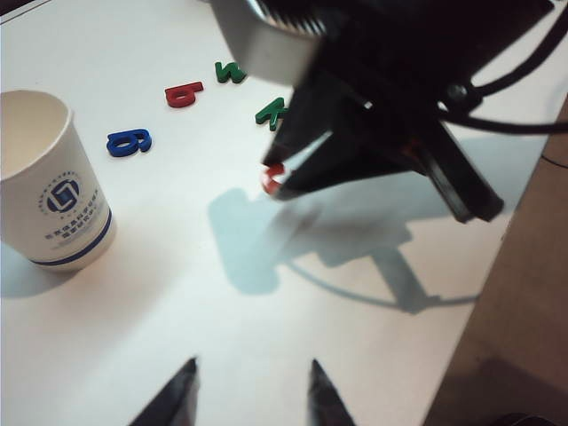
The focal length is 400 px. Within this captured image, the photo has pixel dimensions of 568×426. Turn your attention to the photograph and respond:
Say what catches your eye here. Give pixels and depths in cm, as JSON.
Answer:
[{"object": "small red curve", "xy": [273, 177], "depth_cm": 24.4}]

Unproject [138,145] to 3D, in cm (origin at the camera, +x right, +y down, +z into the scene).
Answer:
(-11.5, -5.1, 30.3)

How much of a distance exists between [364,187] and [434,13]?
0.130 metres

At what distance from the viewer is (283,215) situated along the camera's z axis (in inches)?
10.17

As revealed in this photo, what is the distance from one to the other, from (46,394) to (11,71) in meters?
0.326

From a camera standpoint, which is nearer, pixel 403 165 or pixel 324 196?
pixel 403 165

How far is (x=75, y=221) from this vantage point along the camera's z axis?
215mm

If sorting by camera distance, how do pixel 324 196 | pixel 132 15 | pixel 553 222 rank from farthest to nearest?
pixel 553 222 > pixel 132 15 > pixel 324 196

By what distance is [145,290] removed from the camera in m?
0.230

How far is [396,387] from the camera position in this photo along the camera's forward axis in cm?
19.1

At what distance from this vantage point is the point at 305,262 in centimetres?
23.6

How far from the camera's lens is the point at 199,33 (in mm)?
407

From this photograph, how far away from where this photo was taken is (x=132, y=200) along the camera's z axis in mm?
274

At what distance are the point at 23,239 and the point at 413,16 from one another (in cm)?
20.9

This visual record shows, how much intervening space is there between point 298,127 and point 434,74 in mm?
79

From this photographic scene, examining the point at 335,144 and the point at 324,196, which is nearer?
the point at 335,144

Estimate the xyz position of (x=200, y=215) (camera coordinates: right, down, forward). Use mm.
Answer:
(-60, 1, 262)

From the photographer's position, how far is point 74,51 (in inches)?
15.66
